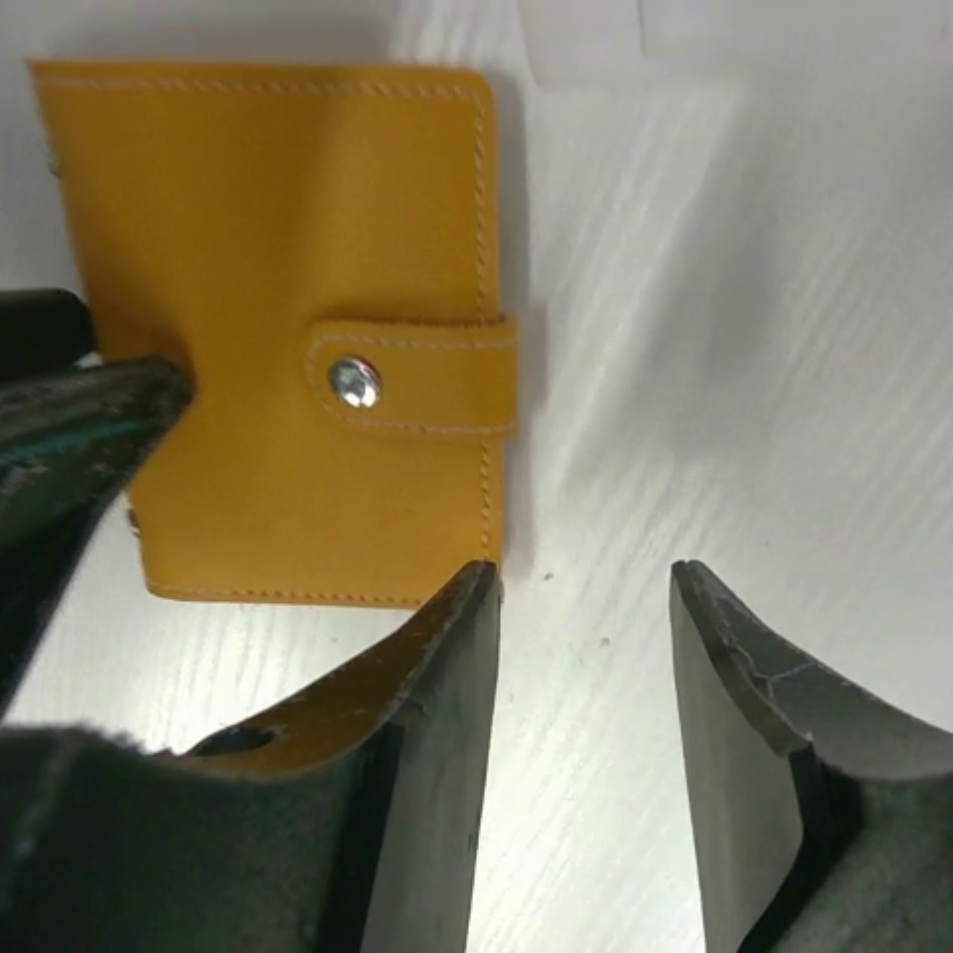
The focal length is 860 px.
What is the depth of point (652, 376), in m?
0.168
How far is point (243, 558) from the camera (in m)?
0.182
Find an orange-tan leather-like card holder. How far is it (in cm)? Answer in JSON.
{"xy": [282, 187], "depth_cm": 14.9}
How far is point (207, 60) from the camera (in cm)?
15.0
